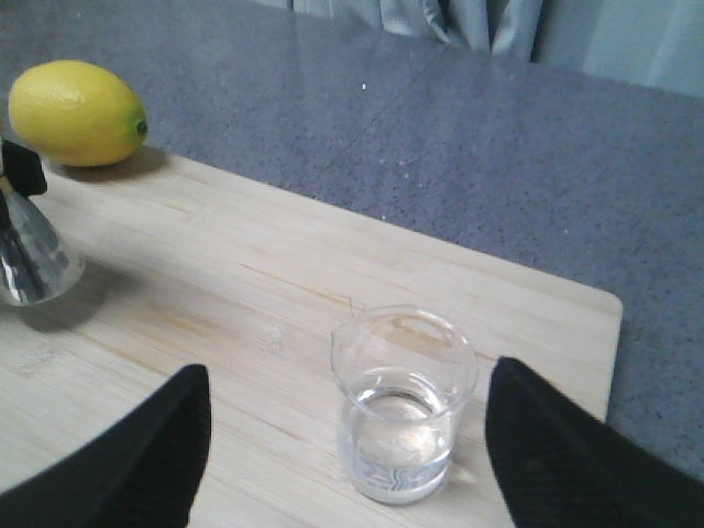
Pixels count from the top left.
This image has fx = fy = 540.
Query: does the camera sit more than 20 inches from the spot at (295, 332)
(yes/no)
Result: no
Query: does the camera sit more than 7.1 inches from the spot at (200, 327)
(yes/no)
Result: yes
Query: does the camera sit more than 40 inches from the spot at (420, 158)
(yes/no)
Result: no
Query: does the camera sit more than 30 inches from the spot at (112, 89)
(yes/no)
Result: no
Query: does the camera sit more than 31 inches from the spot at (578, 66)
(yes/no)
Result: no
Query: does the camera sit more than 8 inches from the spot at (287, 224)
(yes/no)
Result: yes
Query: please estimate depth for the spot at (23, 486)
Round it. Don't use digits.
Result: three inches
